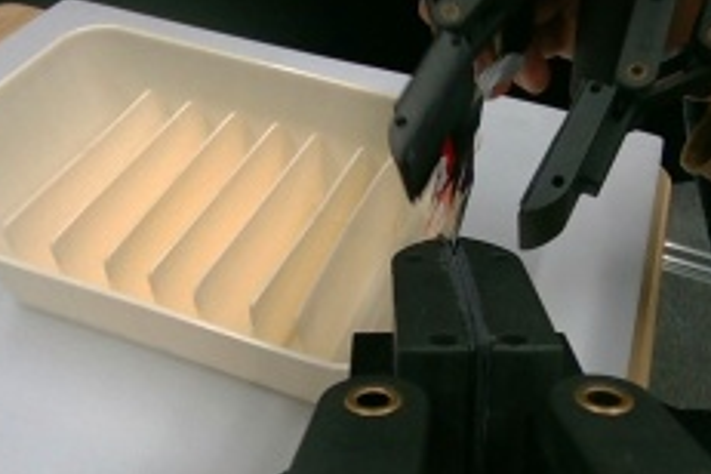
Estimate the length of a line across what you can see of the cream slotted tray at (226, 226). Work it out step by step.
Actual span ≈ 15.9 cm
Opposite edges: (126, 337), (225, 52)
Span in the image = √((225 - 126)² + (337 - 52)²) = 302 px
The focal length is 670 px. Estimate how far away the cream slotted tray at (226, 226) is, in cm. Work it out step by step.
Depth = focal length × actual span / span in the image = 670 × 15.9 / 302 = 35.3 cm
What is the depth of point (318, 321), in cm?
33.3
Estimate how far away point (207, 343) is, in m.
0.307
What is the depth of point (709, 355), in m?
1.148
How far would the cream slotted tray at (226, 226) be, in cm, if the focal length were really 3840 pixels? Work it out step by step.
Depth = focal length × actual span / span in the image = 3840 × 15.9 / 302 = 202.2 cm
